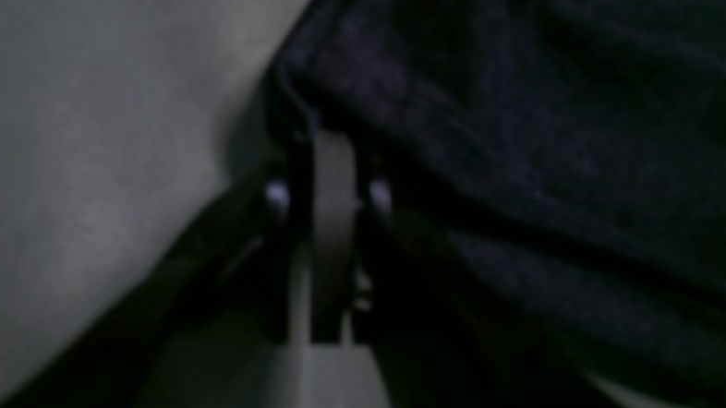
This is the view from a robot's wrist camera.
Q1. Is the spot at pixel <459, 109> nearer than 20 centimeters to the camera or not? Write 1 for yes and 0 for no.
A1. 1

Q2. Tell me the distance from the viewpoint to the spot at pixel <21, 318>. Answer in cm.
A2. Around 11.3 centimeters

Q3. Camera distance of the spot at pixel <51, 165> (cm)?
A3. Around 11.4 centimeters

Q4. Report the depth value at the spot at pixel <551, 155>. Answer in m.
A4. Around 0.144 meters

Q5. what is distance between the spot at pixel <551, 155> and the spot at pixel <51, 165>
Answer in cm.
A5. Around 13.0 centimeters

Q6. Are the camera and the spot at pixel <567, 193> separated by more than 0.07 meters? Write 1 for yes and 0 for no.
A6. 1

